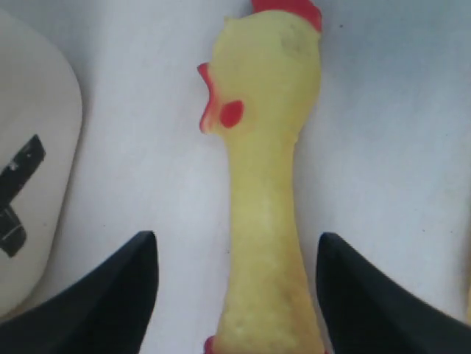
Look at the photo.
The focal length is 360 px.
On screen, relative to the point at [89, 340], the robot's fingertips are higher.
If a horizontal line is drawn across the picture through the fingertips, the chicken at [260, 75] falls above it.
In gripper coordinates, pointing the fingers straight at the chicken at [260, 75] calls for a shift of 0.9 centimetres right and 5.3 centimetres up.
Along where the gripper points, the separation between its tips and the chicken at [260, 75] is 4.5 centimetres.
